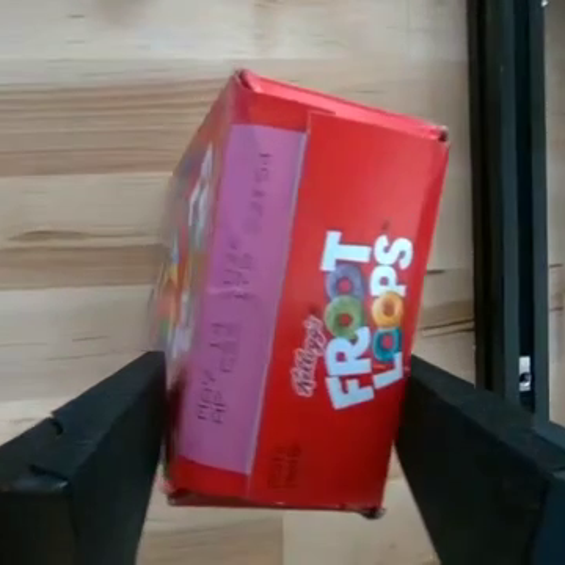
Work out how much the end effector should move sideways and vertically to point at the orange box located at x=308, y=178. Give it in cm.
The offset is 0.3 cm right and 4.1 cm up.
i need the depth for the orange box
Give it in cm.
Close to 8.9 cm.
